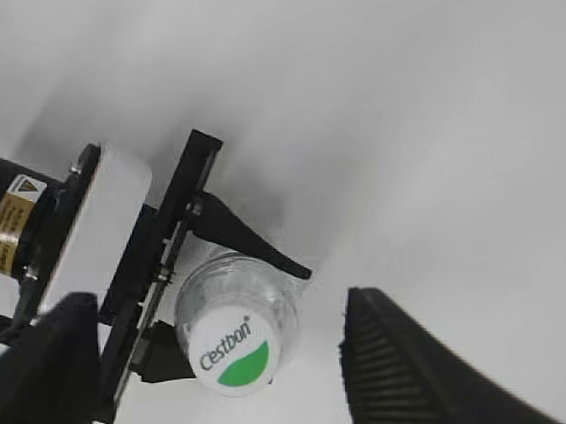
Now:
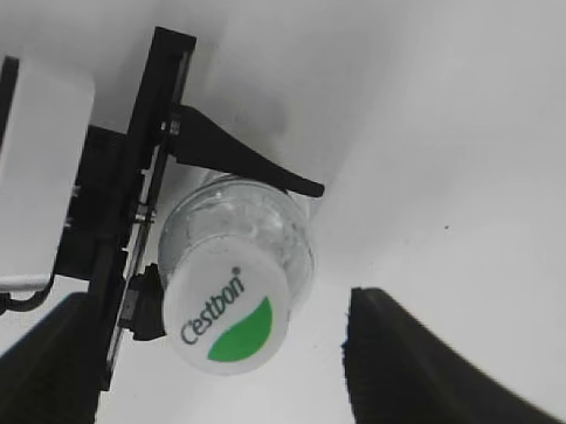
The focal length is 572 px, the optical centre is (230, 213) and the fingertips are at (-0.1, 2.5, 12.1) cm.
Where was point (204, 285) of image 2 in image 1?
[221, 326]
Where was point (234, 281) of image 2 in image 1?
[244, 326]
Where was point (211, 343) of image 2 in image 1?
[221, 371]
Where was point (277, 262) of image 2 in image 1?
[274, 319]
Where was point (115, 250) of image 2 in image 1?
[136, 303]
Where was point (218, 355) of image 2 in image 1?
[225, 380]
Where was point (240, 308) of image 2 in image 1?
[246, 347]
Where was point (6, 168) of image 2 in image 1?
[79, 231]
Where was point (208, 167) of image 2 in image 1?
[222, 244]
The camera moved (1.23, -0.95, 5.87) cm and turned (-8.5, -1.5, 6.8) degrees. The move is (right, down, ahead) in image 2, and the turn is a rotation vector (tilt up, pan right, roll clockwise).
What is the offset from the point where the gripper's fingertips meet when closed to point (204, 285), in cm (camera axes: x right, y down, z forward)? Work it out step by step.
Same point in image 1: (221, 326)
Lens distortion: small
With the camera's turn undone = (221, 326) rotated by (8.5, 1.5, -6.8) degrees = (244, 239)
Parallax in y = 239 - 285 = -46 px
Pixels from centre = 239 - 213 = 26 px
Depth = (focal length * move down - pixels from centre * move ahead) / parallax = (572 * (-0.95) - 26 * 5.87) / (-46) = (-543.4 - 152.62) / (-46) = -696.02 / (-46) = 15.1 cm
Right of the camera = (x - centre x) * depth / focal length = (204 - 230) * 15.1 / 572 = -0.7 cm
Down from the camera = (y - centre y) * depth / focal length = (285 - 213) * 15.1 / 572 = 1.9 cm
Offset = (right, down, depth) - fingertips = (-0.7, 1.9, 15.1) - (-0.1, 2.5, 12.1) = (-0.6, -0.6, 3.0) cm
Between the fingers? no
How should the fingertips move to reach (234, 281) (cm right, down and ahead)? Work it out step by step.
Same point in image 1: (244, 326)
Lens distortion: small
With the camera's turn undone = (244, 326) rotated by (8.5, 1.5, -6.8) degrees = (267, 237)
Parallax in y = 237 - 281 = -44 px
Pixels from centre = 237 - 213 = 24 px
Depth = (focal length * move down - pixels from centre * move ahead) / parallax = (572 * (-0.95) - 24 * 5.87) / (-44) = (-543.4 - 140.88) / (-44) = -684.28 / (-44) = 15.6 cm
Right of the camera = (x - centre x) * depth / focal length = (234 - 230) * 15.6 / 572 = 0.1 cm
Down from the camera = (y - centre y) * depth / focal length = (281 - 213) * 15.6 / 572 = 1.9 cm
Offset = (right, down, depth) - fingertips = (0.1, 1.9, 15.6) - (-0.1, 2.5, 12.1) = (0.2, -0.6, 3.5) cm
Between the fingers? no
